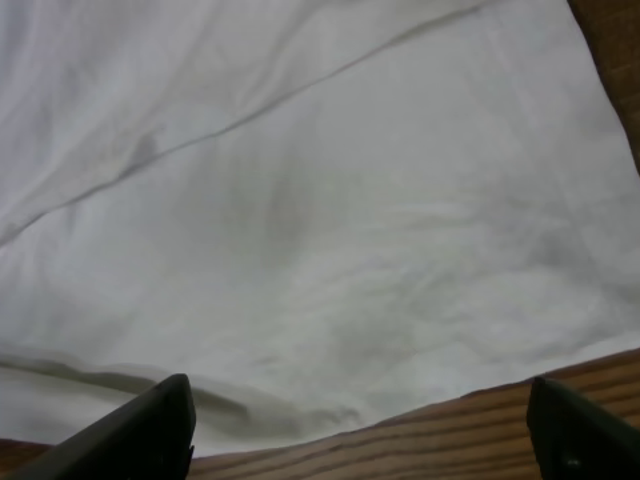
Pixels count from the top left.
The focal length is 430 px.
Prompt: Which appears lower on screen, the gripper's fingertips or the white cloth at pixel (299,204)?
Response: The gripper's fingertips

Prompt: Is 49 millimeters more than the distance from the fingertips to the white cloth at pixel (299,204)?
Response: No

